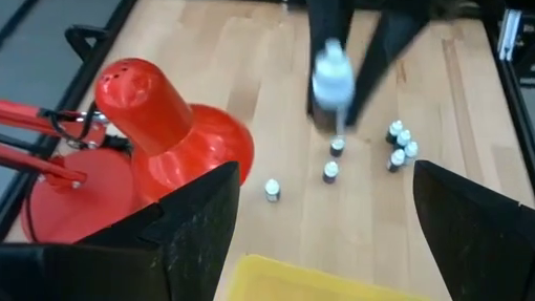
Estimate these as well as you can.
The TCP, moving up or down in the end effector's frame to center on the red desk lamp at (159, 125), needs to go 4 cm down.
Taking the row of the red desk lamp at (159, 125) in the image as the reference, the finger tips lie below it.
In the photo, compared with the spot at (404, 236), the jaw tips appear higher.
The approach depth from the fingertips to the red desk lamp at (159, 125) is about 15 cm.
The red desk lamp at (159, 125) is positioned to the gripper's left.
